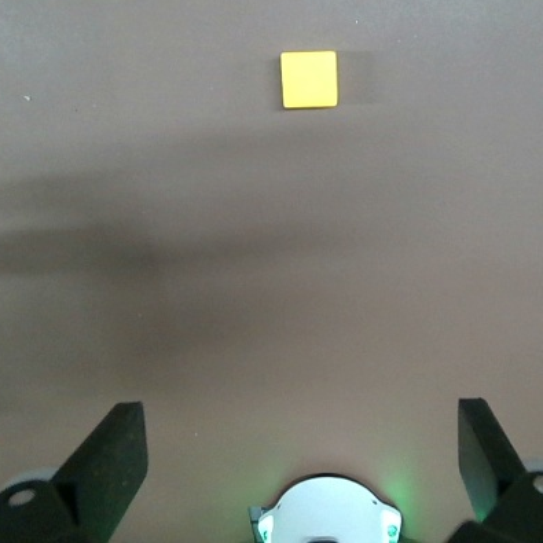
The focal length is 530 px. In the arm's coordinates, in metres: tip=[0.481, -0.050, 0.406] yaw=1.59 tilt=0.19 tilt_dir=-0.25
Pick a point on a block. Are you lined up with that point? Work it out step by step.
Block: at (307, 79)
Going straight down, the gripper lands at: (342, 155)
Offset right in the picture: about -0.032 m
Offset up in the picture: about 0.081 m
Picture right, in the arm's axes = (cos(yaw), sin(yaw)) = (cos(1.59), sin(1.59)) = (-0.019, 1.000)
Picture up, in the arm's axes = (-sin(yaw), cos(yaw)) = (-1.000, -0.019)
Move = offset right * picture right + offset up * picture up = -0.032 * (-0.019, 1.000) + 0.081 * (-1.000, -0.019) = (-0.080, -0.034) m
New position = tip + move = (0.481, -0.050) + (-0.080, -0.034) = (0.401, -0.084) m
Length of the move = sqrt((-0.080)^2 + (-0.034)^2) = 0.087 m
Lined up (within 0.02 m)? 0.087 >= 0.02, so no
